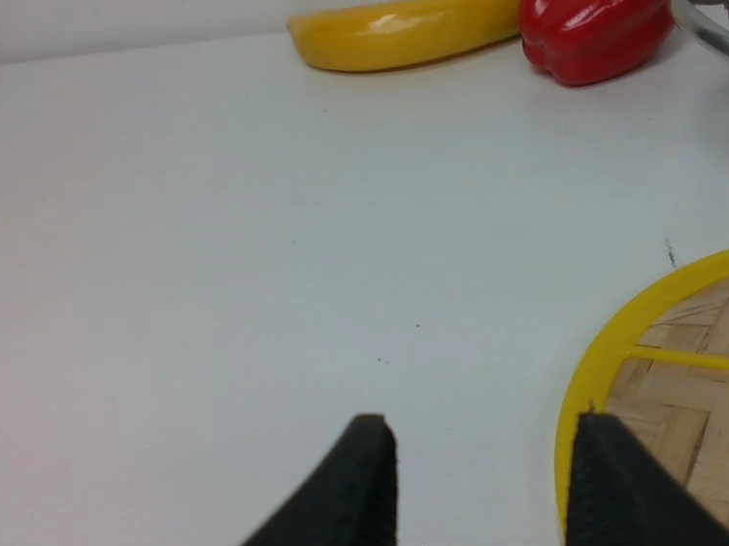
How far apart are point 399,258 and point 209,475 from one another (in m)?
0.125

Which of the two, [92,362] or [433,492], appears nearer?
[433,492]

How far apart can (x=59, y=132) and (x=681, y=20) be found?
1.105 ft

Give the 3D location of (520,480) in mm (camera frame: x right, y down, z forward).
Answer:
(51, 68, 283)

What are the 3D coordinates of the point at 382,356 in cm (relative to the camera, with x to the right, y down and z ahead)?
(0.7, 3.2, 33.7)

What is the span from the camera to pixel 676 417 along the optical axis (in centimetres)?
27.4

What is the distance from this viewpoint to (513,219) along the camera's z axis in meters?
0.388

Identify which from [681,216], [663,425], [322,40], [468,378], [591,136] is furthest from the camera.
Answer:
[322,40]

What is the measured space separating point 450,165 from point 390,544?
33.5 centimetres

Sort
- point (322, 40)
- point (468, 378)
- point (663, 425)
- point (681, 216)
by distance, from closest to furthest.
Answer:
1. point (663, 425)
2. point (468, 378)
3. point (681, 216)
4. point (322, 40)

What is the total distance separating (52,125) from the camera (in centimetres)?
51.3

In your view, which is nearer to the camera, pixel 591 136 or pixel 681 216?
pixel 681 216

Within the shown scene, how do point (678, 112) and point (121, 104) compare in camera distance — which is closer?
point (678, 112)

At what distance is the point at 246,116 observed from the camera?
494 millimetres

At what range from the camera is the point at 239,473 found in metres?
0.305

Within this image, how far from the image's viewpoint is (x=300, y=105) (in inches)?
19.52

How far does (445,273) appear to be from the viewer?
1.206 feet

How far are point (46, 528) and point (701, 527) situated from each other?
0.862ft

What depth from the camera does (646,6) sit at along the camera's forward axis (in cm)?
43.5

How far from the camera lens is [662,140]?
1.371 ft

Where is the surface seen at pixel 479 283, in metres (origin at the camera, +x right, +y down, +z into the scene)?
(0.047, 0.004, 0.359)

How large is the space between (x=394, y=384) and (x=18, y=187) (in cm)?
24.8

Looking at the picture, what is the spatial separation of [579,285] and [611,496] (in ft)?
0.872
